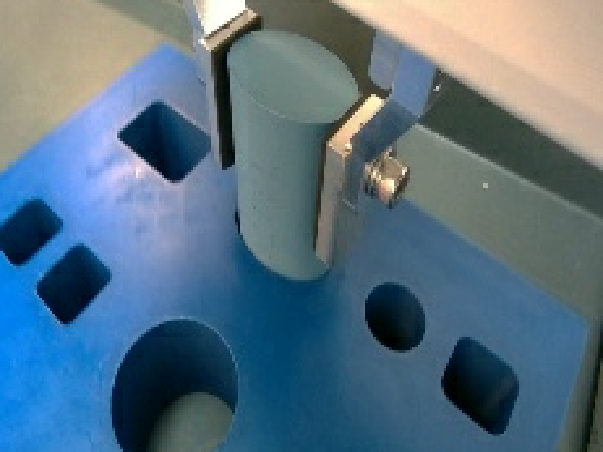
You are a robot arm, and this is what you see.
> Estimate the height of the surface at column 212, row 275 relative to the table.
Its height is 0.048 metres.
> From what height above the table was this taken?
It's 0.181 metres up.
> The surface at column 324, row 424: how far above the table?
It's 0.047 metres up.
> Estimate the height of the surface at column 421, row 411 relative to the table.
It's 0.047 metres up.
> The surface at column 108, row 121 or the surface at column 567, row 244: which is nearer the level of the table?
The surface at column 567, row 244 is lower.
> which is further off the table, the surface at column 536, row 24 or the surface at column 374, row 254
It's the surface at column 536, row 24.
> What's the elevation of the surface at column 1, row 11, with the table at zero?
It's 0.000 metres up.
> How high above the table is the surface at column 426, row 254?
It's 0.049 metres up.
